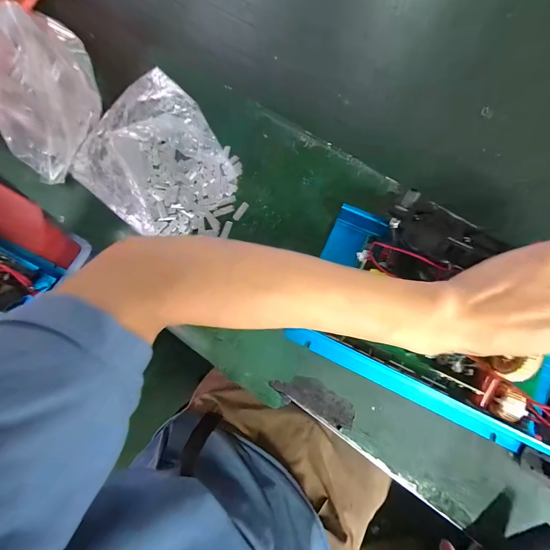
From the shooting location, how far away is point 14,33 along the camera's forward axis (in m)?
0.245

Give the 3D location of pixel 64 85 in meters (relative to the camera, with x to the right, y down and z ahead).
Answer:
(-0.245, -0.221, 0.301)

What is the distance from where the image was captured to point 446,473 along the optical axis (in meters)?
0.269

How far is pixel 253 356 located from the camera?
0.308 m

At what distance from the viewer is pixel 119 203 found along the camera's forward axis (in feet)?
1.105

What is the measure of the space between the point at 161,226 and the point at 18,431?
254 mm

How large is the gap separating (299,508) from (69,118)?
1.921 ft

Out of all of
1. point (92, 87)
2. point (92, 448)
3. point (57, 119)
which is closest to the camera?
point (92, 448)

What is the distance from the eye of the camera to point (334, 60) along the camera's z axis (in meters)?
0.452

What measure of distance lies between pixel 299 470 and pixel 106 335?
15.17 inches

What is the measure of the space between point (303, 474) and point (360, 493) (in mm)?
101

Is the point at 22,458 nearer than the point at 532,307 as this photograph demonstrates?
Yes

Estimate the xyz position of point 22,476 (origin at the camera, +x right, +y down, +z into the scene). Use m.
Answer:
(-0.114, 0.091, 0.117)

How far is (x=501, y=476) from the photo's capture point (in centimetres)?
26.2

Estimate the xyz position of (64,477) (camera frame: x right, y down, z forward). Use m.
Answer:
(-0.106, 0.102, 0.130)

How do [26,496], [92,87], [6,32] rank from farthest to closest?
[92,87], [6,32], [26,496]

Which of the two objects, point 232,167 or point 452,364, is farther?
point 232,167

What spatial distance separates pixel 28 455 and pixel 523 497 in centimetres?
40.5

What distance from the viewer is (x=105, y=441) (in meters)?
0.148

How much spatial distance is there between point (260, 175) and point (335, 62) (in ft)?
0.984

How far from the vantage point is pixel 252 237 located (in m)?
0.324

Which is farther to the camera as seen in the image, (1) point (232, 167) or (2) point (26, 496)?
(1) point (232, 167)

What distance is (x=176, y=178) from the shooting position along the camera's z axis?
0.342 m
